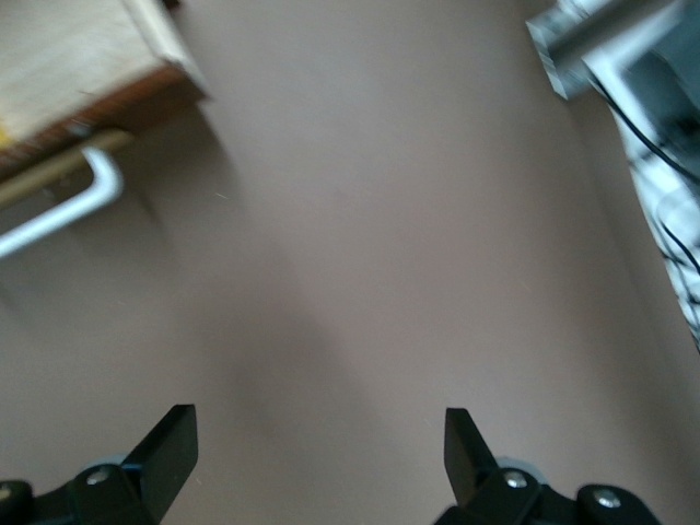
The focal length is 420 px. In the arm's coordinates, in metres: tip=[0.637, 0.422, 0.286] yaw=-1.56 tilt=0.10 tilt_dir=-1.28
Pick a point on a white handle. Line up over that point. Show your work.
White handle: at (105, 188)
Spot straight below the gripper: (313, 296)
Error right in the image ≈ -0.139 m
Error up in the image ≈ 0.102 m
Image right, in the arm's axes = (cos(yaw), sin(yaw)) = (cos(-1.56), sin(-1.56)) = (0.011, -1.000)
Image up, in the arm's axes = (-sin(yaw), cos(yaw)) = (1.000, 0.011)
Move = error right * image right + error up * image up = -0.139 * (0.011, -1.000) + 0.102 * (1.000, 0.011) = (0.100, 0.140) m
Target = tip + move = (0.637, 0.422) + (0.100, 0.140) = (0.737, 0.562) m
Length of the move = sqrt(0.100^2 + 0.140^2) = 0.172 m
Lined up to begin with (within 0.02 m)? 0.172 >= 0.02, so no
